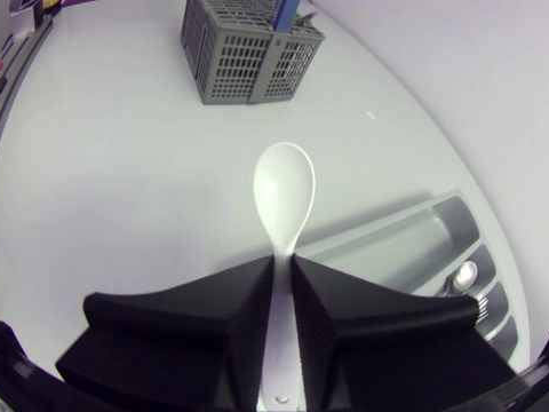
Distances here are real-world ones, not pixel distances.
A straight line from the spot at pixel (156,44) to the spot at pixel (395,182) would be 46.9 cm long.
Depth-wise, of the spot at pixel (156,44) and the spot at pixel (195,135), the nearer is the spot at pixel (195,135).
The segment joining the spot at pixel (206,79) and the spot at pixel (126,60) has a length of 17.6 cm.
